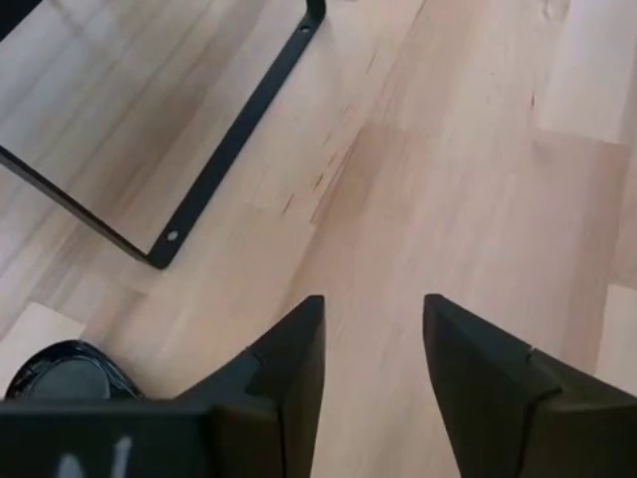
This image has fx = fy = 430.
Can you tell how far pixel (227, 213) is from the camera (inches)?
10 inches
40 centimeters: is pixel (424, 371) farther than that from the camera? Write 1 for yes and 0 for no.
0
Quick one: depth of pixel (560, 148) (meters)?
0.22 meters
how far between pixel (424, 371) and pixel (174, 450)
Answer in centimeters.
16 centimeters
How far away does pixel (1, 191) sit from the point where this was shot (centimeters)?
28 centimeters
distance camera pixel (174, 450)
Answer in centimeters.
4 centimeters
